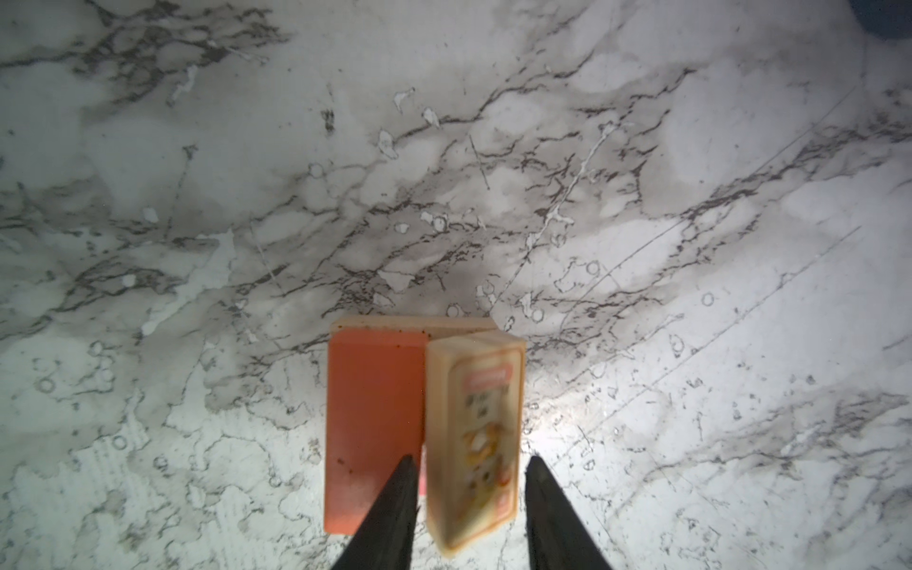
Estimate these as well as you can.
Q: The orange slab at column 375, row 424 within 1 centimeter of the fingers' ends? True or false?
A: False.
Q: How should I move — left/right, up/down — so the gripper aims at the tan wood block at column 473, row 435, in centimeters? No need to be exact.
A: 0 centimeters to the right / 1 centimeter up.
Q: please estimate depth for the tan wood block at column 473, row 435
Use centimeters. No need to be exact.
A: Approximately 9 centimeters.
